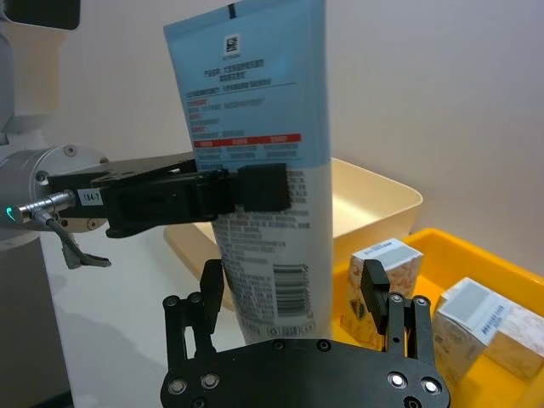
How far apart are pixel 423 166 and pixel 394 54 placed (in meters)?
0.179

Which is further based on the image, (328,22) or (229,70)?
(328,22)

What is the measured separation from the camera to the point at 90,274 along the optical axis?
0.404 m

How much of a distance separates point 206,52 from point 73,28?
0.404ft

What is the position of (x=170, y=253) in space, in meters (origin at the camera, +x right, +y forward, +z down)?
(-0.140, 0.453, 0.068)

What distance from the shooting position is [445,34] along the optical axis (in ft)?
1.471

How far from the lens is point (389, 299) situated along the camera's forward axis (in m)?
0.147

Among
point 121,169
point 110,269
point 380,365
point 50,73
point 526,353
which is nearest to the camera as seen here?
point 380,365

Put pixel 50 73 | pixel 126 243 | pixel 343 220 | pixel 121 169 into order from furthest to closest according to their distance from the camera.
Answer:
pixel 343 220, pixel 126 243, pixel 50 73, pixel 121 169

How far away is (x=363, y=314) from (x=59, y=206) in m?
0.252

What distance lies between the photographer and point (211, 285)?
16.2 centimetres

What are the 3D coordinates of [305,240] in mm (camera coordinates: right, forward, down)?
(13, 135, 15)

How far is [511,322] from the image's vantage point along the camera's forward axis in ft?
1.064

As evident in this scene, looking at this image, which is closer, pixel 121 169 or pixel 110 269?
pixel 121 169

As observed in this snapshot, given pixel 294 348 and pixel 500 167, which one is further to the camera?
pixel 500 167

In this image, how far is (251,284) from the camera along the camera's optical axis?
0.495 feet

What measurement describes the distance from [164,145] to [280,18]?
2.055 feet

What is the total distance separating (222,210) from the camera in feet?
0.448

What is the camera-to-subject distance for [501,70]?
1.332 feet

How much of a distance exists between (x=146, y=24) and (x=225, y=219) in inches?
22.44

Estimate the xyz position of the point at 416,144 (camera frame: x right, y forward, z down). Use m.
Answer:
(0.223, 0.517, -0.092)

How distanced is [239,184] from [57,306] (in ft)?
1.089

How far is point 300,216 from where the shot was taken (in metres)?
0.131
